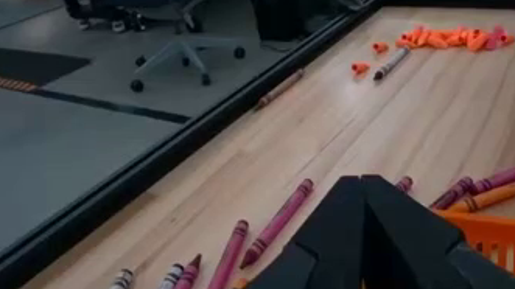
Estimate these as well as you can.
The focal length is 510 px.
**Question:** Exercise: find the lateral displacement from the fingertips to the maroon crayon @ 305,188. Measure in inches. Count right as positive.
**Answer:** -1.0

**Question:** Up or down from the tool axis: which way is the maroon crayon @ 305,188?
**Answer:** down

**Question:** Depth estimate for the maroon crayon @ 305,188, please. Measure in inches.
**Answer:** 14.7

